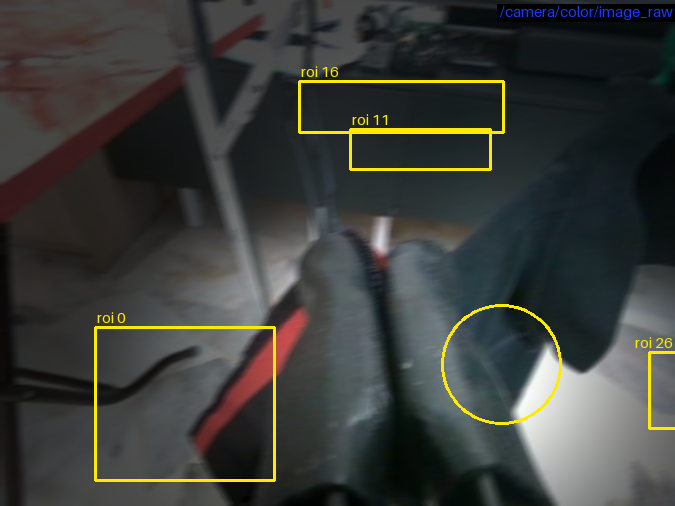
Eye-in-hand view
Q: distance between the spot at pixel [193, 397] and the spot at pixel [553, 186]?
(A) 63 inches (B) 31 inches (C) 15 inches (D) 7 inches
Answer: B
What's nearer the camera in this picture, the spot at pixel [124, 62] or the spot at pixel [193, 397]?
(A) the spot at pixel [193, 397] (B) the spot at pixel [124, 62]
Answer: B
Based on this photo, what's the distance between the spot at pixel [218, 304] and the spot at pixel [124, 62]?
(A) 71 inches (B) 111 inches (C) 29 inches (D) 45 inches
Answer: C
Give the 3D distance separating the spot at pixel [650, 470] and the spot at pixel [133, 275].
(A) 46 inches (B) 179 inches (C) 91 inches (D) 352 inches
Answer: A
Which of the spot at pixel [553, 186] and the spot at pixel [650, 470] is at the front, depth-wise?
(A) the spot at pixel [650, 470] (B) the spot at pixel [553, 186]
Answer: B
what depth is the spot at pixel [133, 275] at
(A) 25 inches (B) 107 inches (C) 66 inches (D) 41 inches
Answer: D
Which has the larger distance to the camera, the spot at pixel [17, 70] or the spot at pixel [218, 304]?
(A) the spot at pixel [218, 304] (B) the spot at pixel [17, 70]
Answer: A
